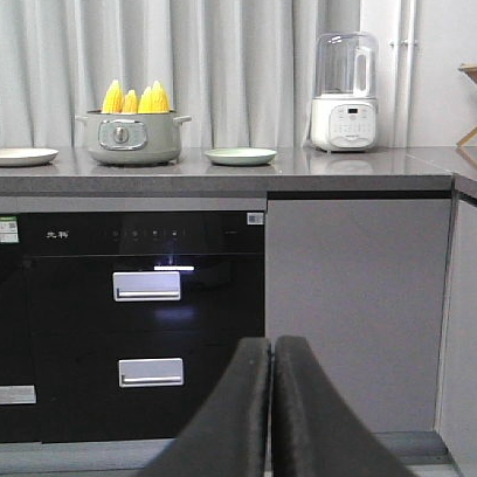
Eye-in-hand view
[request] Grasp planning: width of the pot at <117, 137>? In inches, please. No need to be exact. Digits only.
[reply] 5
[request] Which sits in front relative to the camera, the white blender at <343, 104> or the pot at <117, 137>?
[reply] pot
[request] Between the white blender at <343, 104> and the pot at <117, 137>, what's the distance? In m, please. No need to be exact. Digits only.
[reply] 0.70
